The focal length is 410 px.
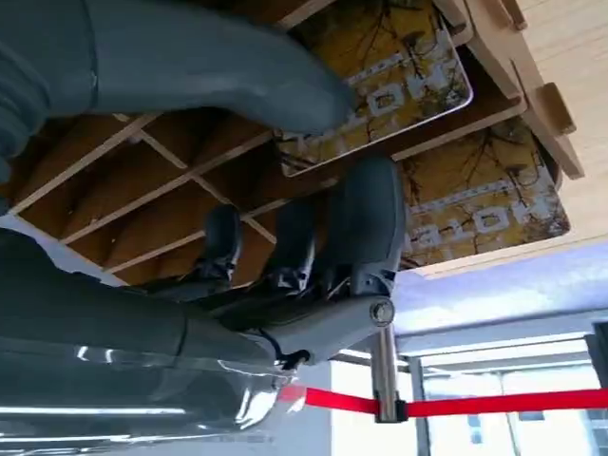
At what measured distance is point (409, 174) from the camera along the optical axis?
0.165 meters

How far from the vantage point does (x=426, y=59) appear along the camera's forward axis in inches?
4.62

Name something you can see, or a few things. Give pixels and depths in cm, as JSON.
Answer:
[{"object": "card", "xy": [379, 76], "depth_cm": 12.5}]

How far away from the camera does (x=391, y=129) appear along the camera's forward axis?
0.123m

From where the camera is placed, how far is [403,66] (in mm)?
121

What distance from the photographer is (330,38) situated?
135mm

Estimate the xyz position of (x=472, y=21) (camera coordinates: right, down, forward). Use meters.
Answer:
(0.047, -0.058, 0.113)

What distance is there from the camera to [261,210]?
6.77 inches

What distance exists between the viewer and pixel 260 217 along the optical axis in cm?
18.6

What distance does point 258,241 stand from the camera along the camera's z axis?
21.0 centimetres

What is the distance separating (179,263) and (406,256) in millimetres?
141

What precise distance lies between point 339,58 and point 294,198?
5.6cm

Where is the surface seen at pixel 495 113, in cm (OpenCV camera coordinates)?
(6.0, -3.6, 12.7)
